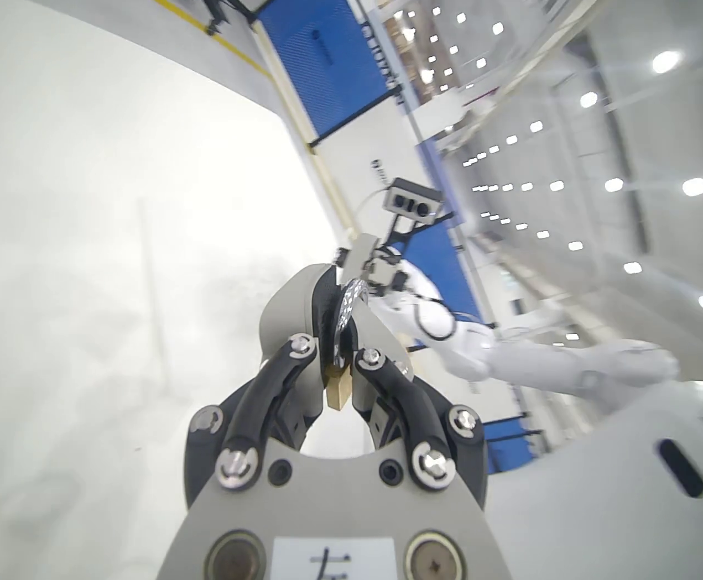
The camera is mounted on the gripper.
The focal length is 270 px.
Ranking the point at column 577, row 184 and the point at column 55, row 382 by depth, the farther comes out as the point at column 577, row 184.
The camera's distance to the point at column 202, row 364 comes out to 26.2 centimeters.
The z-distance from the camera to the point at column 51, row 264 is 17.4 centimeters.
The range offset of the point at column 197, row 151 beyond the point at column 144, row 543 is 18.4 centimeters.
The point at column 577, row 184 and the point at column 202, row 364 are 742.5 centimeters apart.
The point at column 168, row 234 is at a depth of 27.3 centimeters.
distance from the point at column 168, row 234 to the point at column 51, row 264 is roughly 11.0 centimeters
